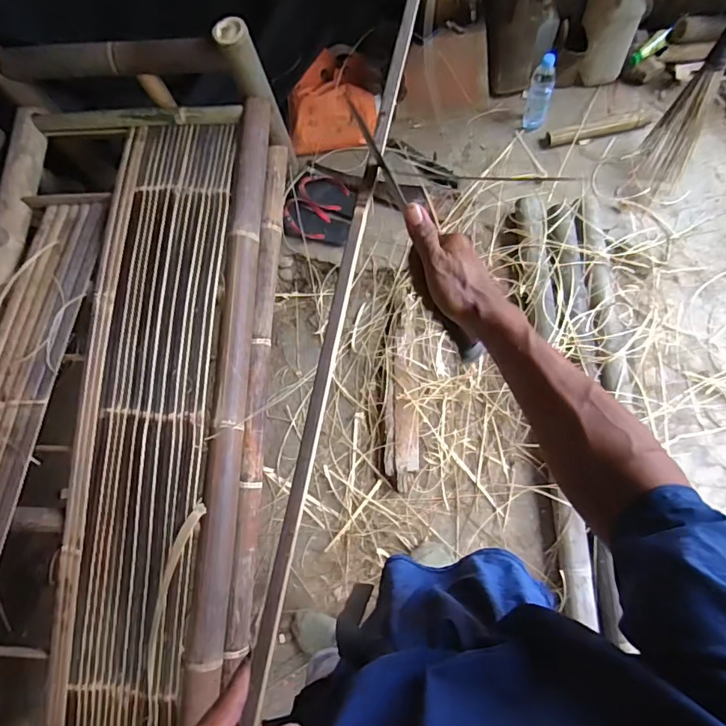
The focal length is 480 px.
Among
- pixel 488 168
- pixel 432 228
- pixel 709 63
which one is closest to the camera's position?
pixel 432 228

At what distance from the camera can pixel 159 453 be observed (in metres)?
1.060

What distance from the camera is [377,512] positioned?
125.1 centimetres

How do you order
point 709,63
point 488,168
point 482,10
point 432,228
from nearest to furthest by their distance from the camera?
point 432,228, point 709,63, point 482,10, point 488,168

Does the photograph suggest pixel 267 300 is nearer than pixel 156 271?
No

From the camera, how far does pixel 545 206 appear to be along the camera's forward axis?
1337 mm

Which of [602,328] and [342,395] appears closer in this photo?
[602,328]

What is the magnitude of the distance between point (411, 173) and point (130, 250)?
78.7 centimetres

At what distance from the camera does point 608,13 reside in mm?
1282

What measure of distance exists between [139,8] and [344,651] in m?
1.769

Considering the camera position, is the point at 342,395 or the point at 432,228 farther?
the point at 342,395

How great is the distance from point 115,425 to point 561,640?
1.023m

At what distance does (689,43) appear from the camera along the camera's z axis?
1.334 metres

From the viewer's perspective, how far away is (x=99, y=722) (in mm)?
953

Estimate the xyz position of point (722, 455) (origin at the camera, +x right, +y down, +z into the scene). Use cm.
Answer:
(89.5, 23.1, 111.4)

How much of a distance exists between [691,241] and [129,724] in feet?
5.794

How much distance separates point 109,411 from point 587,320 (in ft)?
3.759

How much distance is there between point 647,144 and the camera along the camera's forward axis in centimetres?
132.4

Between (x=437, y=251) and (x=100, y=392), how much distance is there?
3.058 feet

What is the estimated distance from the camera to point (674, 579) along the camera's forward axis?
254mm

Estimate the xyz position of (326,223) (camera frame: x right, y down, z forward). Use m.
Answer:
(-0.100, -0.406, 1.475)

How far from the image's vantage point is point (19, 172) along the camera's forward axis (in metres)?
1.264

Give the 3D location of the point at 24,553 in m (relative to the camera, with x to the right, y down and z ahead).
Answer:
(-0.895, 0.513, 1.339)
